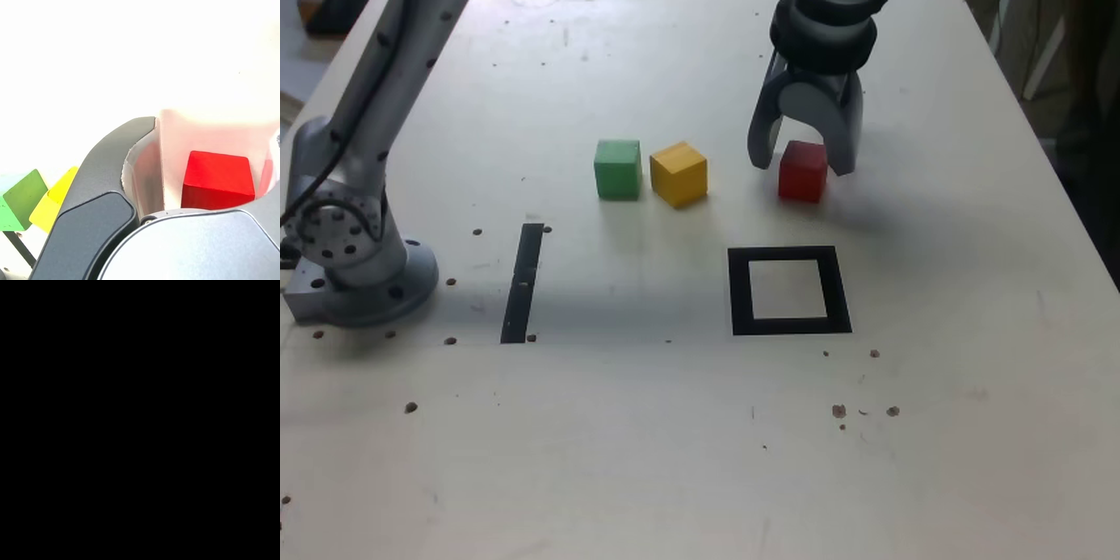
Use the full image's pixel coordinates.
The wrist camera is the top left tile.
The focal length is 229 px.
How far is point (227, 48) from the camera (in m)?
0.130
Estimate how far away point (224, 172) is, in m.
0.141
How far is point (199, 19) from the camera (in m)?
0.126
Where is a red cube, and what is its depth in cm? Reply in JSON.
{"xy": [216, 180], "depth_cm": 13.4}
